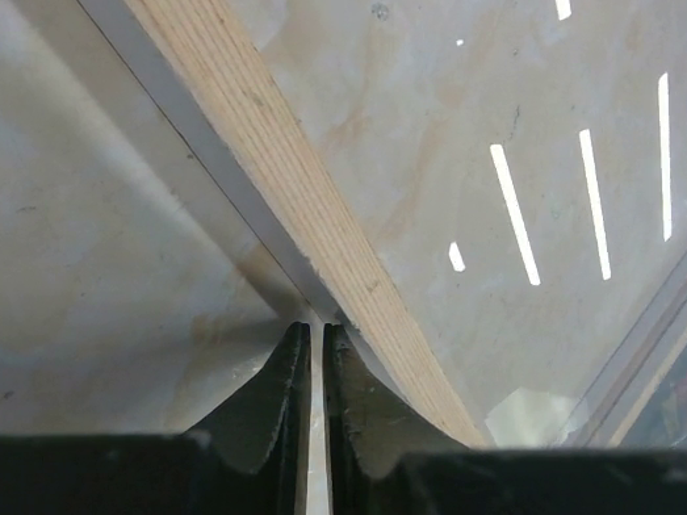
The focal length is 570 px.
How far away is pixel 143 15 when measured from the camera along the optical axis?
87 millimetres

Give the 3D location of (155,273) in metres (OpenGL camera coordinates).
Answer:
(-0.041, -0.004, -0.121)

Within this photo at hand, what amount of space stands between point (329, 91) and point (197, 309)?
0.060 m

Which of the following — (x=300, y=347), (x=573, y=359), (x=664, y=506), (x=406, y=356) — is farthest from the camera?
(x=573, y=359)

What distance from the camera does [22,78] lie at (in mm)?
94

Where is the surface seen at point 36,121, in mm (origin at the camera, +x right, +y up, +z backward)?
(-54, 24, -97)

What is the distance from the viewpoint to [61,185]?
0.103 meters

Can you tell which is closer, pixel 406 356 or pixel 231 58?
pixel 231 58

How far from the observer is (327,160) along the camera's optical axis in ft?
0.465

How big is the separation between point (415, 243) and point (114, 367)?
9.3 centimetres

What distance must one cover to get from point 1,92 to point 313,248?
65 millimetres

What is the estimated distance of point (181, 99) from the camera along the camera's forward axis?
11.3 centimetres

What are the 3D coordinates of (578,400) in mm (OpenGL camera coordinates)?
(120, -73, -295)

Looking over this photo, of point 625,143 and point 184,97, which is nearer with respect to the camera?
point 184,97

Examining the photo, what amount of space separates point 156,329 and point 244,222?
3.1 centimetres

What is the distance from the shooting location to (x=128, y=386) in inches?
4.92

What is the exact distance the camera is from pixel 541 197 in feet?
0.693

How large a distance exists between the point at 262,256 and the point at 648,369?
0.276m

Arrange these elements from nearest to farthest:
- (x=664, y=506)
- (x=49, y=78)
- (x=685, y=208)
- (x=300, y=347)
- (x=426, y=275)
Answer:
(x=664, y=506) < (x=49, y=78) < (x=300, y=347) < (x=426, y=275) < (x=685, y=208)

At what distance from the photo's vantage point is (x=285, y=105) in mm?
108

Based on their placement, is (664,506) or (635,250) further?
(635,250)

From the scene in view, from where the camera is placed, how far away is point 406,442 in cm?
7.7

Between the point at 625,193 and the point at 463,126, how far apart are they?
12.3 centimetres
